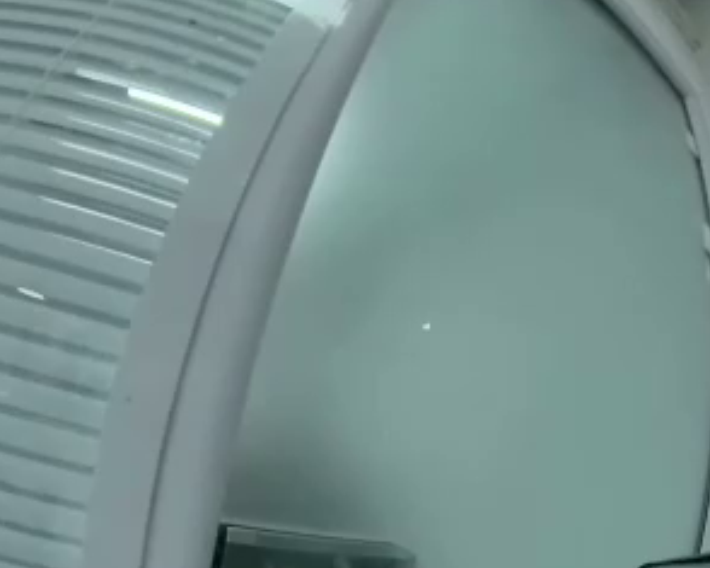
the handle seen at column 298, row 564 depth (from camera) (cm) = 20.4
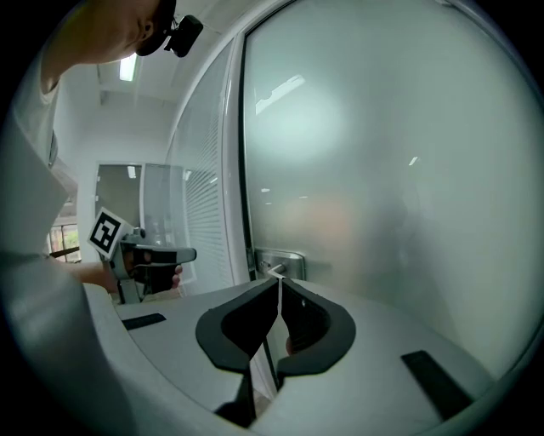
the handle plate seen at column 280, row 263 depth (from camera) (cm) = 29.6
